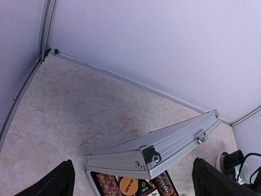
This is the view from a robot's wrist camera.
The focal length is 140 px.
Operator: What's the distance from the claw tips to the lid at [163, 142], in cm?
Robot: 5.5
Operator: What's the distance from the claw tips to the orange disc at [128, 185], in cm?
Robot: 24.8
